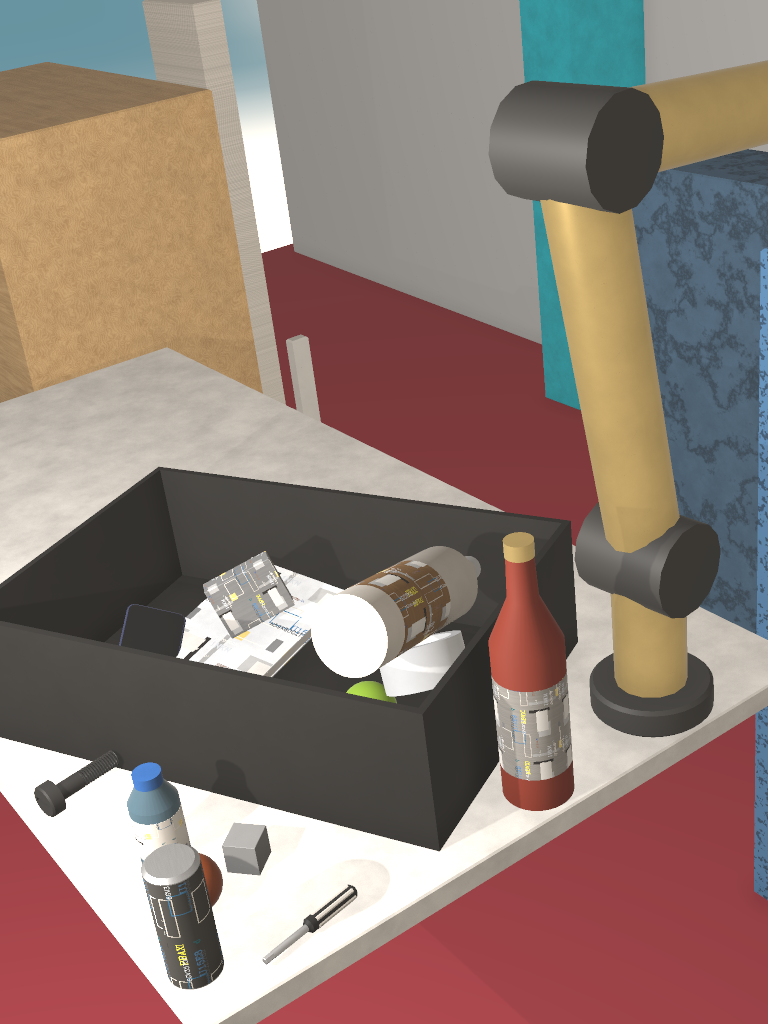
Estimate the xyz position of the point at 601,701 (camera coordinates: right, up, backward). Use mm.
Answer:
(242, -210, -1519)

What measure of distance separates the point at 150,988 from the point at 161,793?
1257mm

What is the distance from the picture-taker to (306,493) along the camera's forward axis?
1.768 meters

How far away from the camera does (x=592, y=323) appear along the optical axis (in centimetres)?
127.4

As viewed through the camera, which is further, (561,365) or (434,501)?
(561,365)

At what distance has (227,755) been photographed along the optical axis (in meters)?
1.465

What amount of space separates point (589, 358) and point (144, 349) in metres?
1.793

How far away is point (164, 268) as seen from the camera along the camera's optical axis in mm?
2901

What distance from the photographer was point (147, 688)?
4.840 ft

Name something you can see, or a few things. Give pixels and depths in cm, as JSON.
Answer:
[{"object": "box", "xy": [248, 594], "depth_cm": 167.2}]

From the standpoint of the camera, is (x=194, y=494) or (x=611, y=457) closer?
(x=611, y=457)

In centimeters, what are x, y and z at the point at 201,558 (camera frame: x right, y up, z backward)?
(-25.5, -6.5, -191.4)

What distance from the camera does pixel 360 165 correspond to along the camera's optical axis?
18.766ft

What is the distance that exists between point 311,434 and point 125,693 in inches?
36.23

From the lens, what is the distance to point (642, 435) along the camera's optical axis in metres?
1.342

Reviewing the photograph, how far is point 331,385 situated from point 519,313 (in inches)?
30.37

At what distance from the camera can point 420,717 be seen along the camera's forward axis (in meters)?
1.305

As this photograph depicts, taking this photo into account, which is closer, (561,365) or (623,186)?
(623,186)
